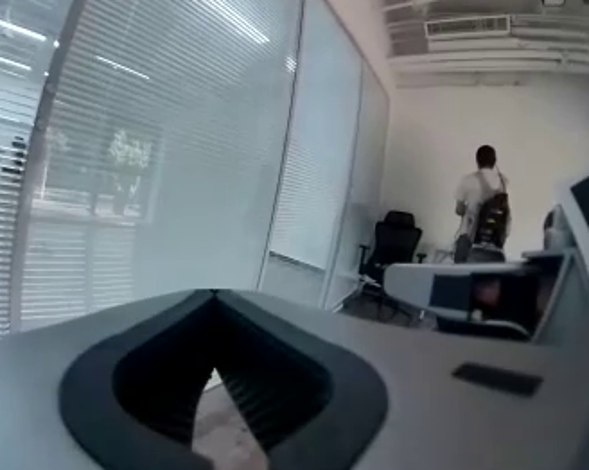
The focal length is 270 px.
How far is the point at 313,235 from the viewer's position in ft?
6.588

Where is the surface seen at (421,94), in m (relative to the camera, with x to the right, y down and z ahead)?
(1.744, -1.690, 3.243)

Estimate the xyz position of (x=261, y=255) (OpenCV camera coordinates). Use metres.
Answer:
(-0.174, 0.113, 1.496)

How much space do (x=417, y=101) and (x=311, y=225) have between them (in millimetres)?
2560

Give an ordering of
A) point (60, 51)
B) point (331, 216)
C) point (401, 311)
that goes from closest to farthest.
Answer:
point (60, 51) → point (331, 216) → point (401, 311)

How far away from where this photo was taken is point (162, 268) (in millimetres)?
957

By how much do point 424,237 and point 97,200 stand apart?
3.411 m

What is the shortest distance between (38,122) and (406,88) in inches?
155.02

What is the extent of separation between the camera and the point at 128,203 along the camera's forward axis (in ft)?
2.482

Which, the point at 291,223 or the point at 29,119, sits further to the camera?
the point at 291,223

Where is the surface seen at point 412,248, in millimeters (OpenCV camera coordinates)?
(1316, 184, 3189)

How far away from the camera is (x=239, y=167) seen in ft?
3.803

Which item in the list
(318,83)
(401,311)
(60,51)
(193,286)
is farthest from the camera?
(401,311)

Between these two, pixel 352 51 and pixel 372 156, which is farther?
pixel 372 156

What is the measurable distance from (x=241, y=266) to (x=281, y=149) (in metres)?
0.637

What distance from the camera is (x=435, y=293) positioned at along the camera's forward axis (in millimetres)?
206

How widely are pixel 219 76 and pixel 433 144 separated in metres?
3.116

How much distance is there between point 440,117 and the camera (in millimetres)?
3187

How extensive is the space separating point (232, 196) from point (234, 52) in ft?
2.083

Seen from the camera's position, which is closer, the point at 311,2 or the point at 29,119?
the point at 29,119

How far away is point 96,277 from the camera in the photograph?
28.91 inches

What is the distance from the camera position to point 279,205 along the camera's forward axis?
1.512 m

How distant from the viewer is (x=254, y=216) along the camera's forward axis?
1.343 m
